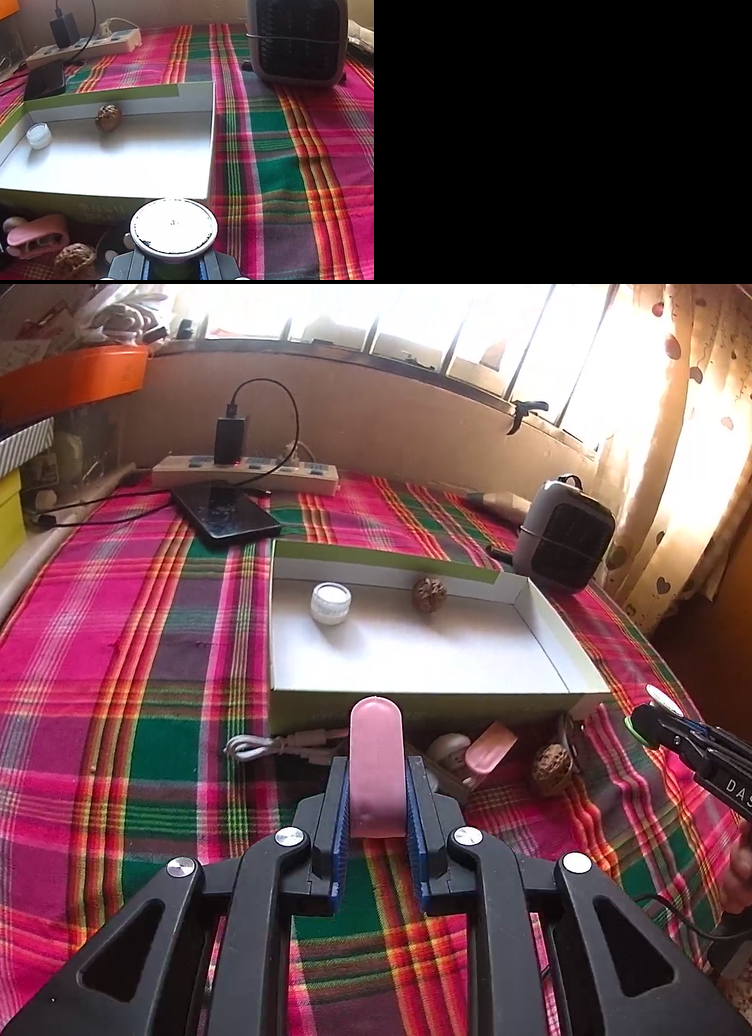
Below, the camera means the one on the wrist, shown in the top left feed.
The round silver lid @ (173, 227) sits 10 centimeters from the camera.
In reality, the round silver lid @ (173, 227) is 3 centimeters wide.
